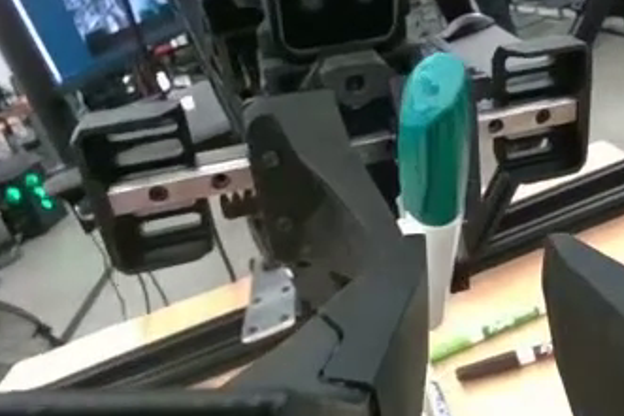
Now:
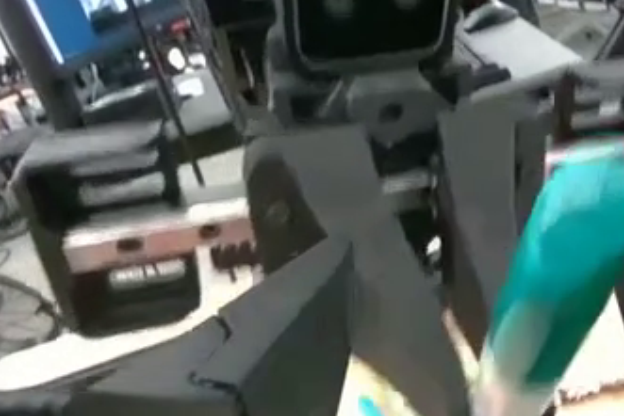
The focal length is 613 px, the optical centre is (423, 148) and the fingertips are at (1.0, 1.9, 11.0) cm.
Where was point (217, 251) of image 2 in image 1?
[226, 199]
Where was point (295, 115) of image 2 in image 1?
[281, 89]
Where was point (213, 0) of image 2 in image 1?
[213, 12]
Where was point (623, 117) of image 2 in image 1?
[548, 83]
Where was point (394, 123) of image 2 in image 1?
[359, 91]
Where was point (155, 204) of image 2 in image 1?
[176, 165]
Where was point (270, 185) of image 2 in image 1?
[264, 137]
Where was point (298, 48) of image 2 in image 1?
[282, 37]
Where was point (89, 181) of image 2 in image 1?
[124, 146]
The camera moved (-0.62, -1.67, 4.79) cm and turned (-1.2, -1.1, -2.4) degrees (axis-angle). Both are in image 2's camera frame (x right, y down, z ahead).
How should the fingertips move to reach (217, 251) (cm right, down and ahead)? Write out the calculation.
Match in image 1: (226, 199)
Lens distortion: small
Corrected for the turn = (226, 199) rotated by (1.2, 1.1, 2.4) degrees = (237, 178)
Disparity in y = 178 − 251 = -73 px
Pixels from centre = 178 − 148 = 30 px
Depth = (focal length × move down − pixels from centre × move ahead) / disparity = (613 × (-1.67) − 30 × 4.79) / (-73) = (-1023.71 − 143.7) / (-73) = -1167.41 / (-73) = 16.0 cm
Right of the camera = (x − centre x) × depth / focal length = (217 − 423) × 16.0 / 613 = -5.4 cm
Down from the camera = (y − centre y) × depth / focal length = (251 − 148) × 16.0 / 613 = 2.7 cm
From the fingertips = (right, down, depth) − fingertips = (-5.4, 2.7, 16.0) − (1.0, 1.9, 11.0) = (-6.4, 0.8, 5.0) cm
Would the fingertips close on that exact spot? no
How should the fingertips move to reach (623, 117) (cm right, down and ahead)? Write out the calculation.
Match in image 1: (548, 83)
Lens distortion: small
Corrected for the turn = (548, 83) rotated by (1.2, 1.1, 2.4) degrees = (564, 75)
Disparity in x = 564 − 623 = -59 px
Pixels from centre = 564 − 423 = 141 px
Depth = (focal length × move right − pixels from centre × move ahead) / disparity = (613 × (-0.62) − 141 × 4.79) / (-59) = (-380.06 − 675.39) / (-59) = -1055.45 / (-59) = 17.9 cm
Right of the camera = (x − centre x) × depth / focal length = (623 − 423) × 17.9 / 613 = 5.8 cm
Down from the camera = (y − centre y) × depth / focal length = (117 − 148) × 17.9 / 613 = -0.9 cm
From the fingertips = (right, down, depth) − fingertips = (5.8, -0.9, 17.9) − (1.0, 1.9, 11.0) = (4.8, -2.8, 6.9) cm
Would the fingertips close on that exact spot? no
